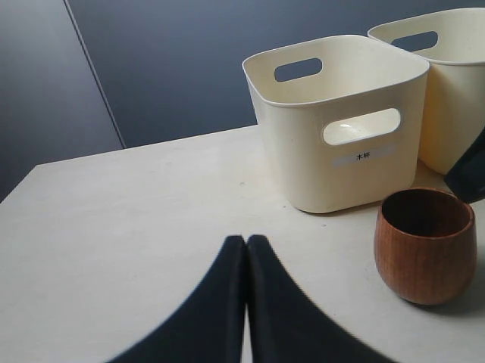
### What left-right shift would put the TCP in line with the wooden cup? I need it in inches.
5.4 inches right

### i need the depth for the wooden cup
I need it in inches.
~11.1 inches

